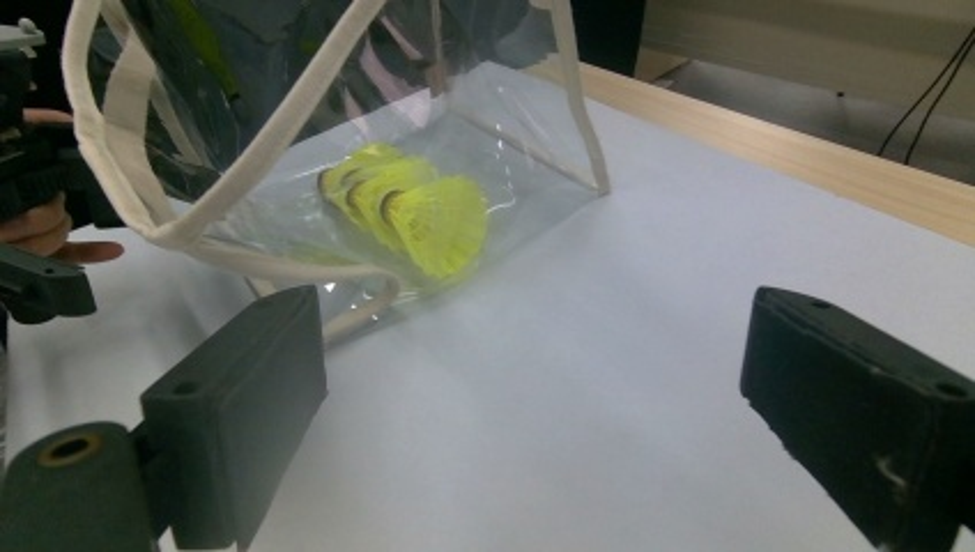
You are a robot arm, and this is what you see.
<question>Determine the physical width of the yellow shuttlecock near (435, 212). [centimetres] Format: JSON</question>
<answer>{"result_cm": 6}</answer>
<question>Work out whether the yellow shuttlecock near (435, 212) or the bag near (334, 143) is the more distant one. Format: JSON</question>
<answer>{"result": "bag"}</answer>
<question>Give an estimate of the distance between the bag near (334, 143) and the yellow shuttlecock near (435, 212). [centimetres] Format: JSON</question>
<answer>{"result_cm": 22}</answer>
